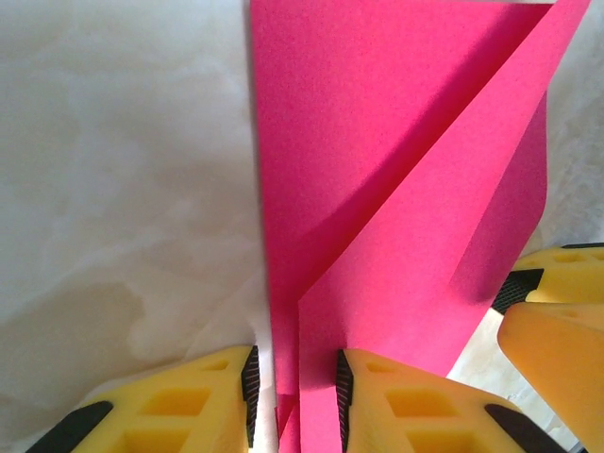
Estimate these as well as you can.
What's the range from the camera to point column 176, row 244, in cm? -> 7.3 centimetres
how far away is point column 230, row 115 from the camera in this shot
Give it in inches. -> 2.7 inches
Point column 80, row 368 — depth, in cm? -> 7.2 centimetres
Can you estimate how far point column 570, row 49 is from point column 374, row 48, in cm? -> 8.0 centimetres
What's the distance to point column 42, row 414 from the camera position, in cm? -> 7.2 centimetres
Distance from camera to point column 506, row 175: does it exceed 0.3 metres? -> no
